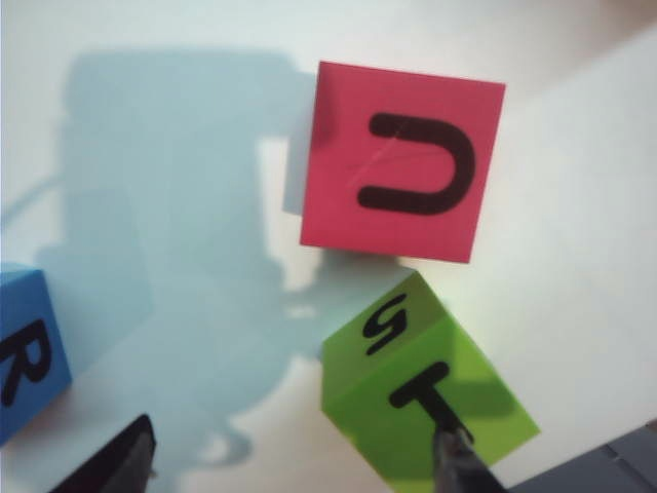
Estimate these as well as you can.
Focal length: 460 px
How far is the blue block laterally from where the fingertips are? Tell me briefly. Approximately 4.1 inches left.
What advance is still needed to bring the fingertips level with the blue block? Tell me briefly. 2.5 inches.
